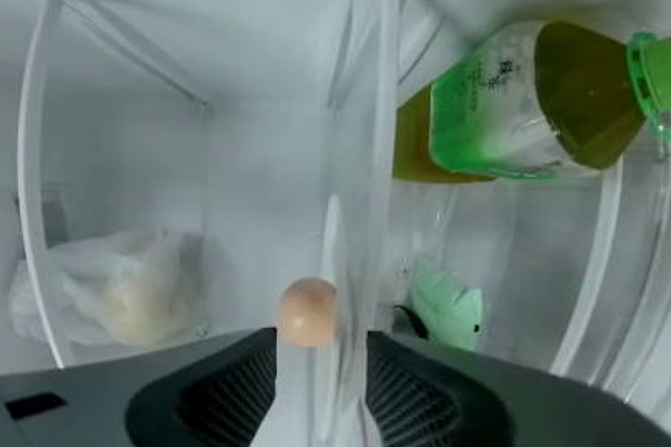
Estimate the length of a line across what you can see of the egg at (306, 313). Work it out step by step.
True size ≈ 3.6 cm
Endpoints: (306, 278), (306, 346)
Apparent size = 346 - 278 = 68 px
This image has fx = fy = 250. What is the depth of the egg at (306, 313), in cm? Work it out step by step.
Depth = focal length · true size / apparent size = 250 · 3.6 / 68 = 13.2 cm
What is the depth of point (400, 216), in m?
0.385
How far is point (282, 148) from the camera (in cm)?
37.6
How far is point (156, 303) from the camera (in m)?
0.259
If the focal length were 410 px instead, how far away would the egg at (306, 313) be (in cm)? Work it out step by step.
Depth = focal length · true size / apparent size = 410 · 3.6 / 68 = 21.7 cm
